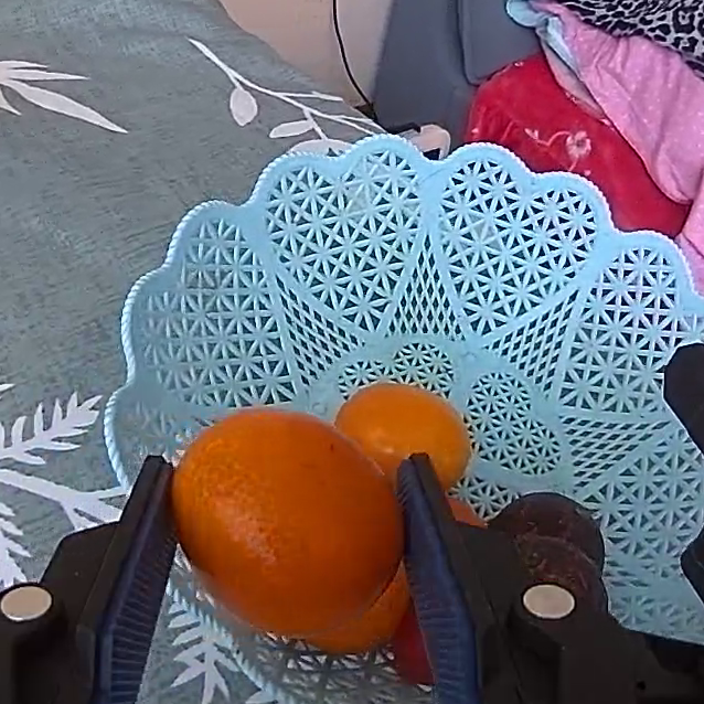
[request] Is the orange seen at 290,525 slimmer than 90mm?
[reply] Yes.
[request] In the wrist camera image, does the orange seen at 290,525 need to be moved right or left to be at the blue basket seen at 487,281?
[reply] right
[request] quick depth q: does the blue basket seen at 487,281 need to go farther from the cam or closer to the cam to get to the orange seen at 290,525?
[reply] closer
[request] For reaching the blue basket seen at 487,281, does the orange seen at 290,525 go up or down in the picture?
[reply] up
